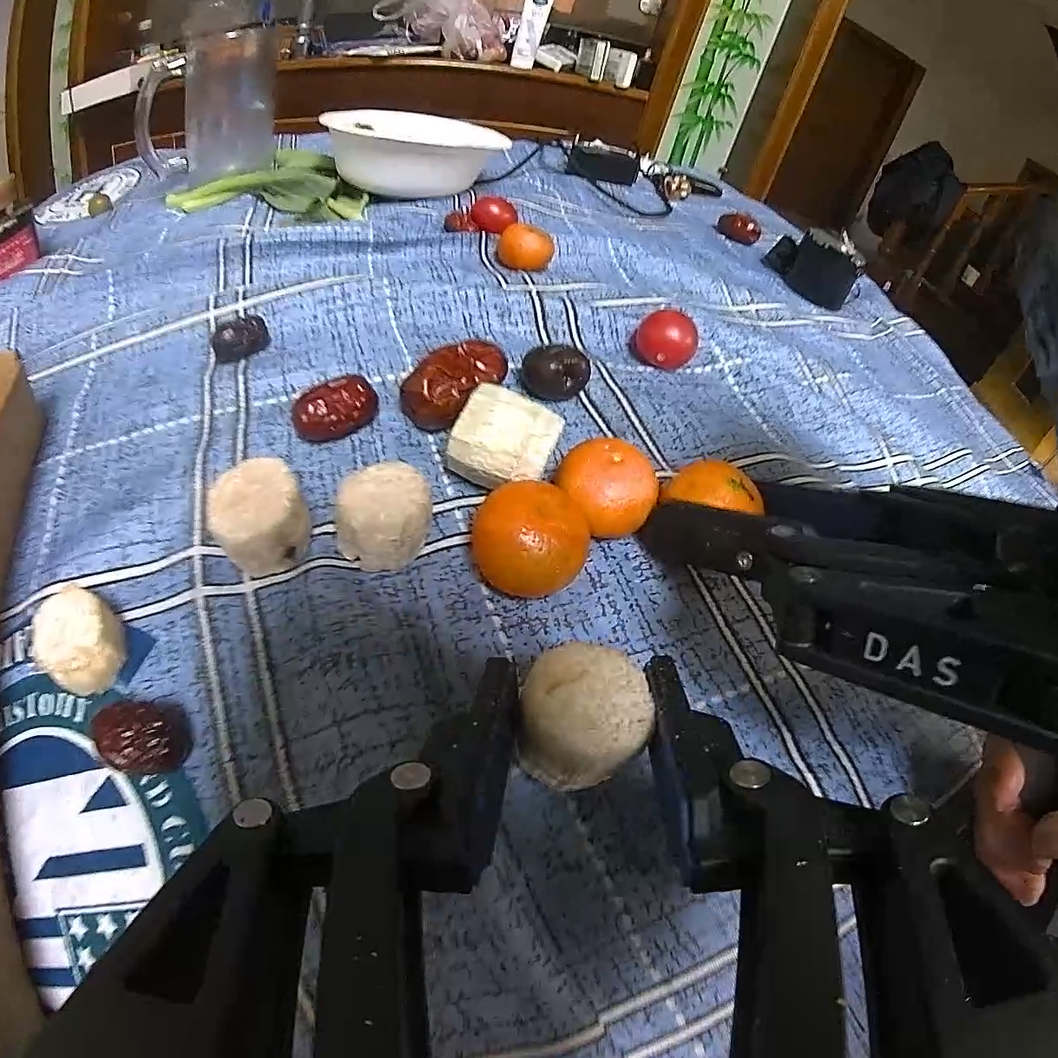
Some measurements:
Prompt: Identify the one closer to the camera: the worktop at x=800, y=401 or the beige corn-cob chunk at x=585, y=713. Answer in a sentence.
Response: Of the worktop at x=800, y=401 and the beige corn-cob chunk at x=585, y=713, the lower depth value goes to the beige corn-cob chunk.

Prompt: open gripper how much for the beige corn-cob chunk at x=585, y=713, in inches? Answer in a sentence.
Response: A gripper closing on the beige corn-cob chunk at x=585, y=713 needs an opening of about 1.0in.

Prompt: What's the distance between the beige corn-cob chunk at x=585, y=713 and the worktop at x=800, y=401, in inches? Answer in a sentence.
Response: Measured in 3D, the distance from the beige corn-cob chunk at x=585, y=713 to the worktop at x=800, y=401 is 8.9in.

